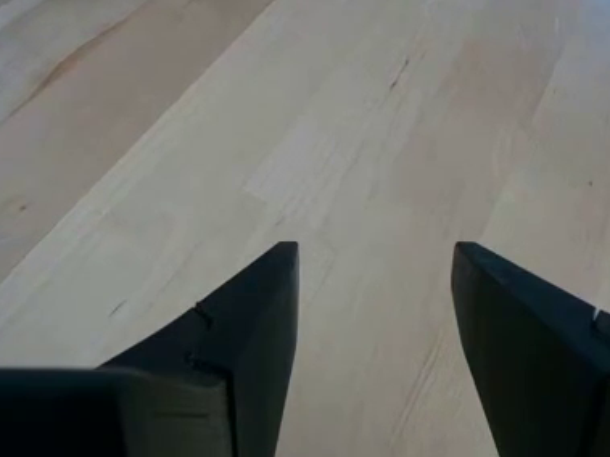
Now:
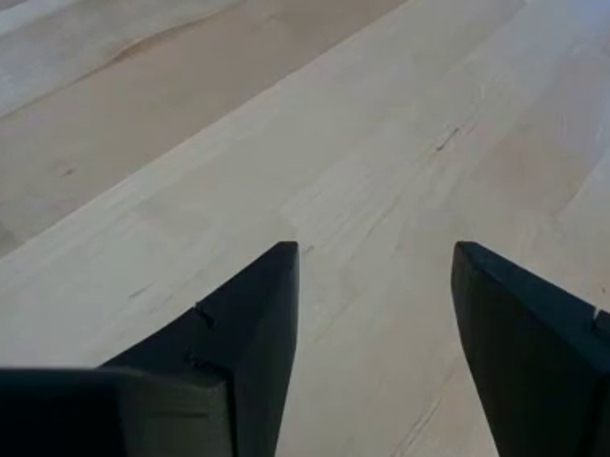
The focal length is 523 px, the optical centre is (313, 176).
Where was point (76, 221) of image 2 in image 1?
[42, 253]
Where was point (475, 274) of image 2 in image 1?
on the gripper
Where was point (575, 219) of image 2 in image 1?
[547, 119]
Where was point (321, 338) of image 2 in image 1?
[312, 303]
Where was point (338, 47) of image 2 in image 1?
[268, 11]
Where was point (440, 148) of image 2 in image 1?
[393, 85]
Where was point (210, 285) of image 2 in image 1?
[189, 280]
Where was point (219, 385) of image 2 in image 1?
on the gripper
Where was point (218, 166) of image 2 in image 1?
[171, 162]
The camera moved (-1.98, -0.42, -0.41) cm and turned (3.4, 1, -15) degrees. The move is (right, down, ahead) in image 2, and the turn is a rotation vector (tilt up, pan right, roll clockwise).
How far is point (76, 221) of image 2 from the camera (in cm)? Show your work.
In image 1: (42, 253)
Lens distortion: small
Without the rotation = (42, 253) rotated by (-3.4, -1, 15) degrees = (14, 210)
Shift in x = 14 − 76 = -62 px
Pixels from centre = 14 − 313 = -299 px
Depth = (focal length × move right − pixels from centre × move ahead) ÷ shift = (523 × (-1.98) − (-299) × (-0.41)) ÷ (-62) = (-1035.54 − 122.59) ÷ (-62) = -1158.13 ÷ (-62) = 18.7 cm
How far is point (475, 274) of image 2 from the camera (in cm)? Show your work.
In image 1: it moves with the camera, so can't triangulate
Depth ≈ 8.7 cm
